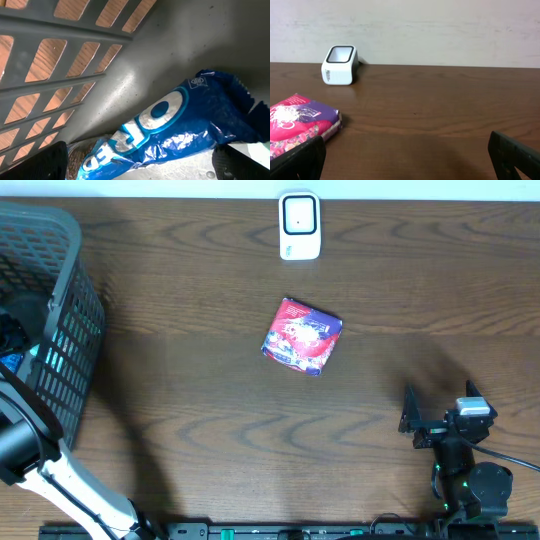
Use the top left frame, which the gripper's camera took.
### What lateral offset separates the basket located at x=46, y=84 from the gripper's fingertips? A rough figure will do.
5 cm to the left

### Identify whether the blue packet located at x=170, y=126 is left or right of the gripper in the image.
right

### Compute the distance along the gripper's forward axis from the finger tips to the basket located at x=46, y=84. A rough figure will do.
around 2 cm

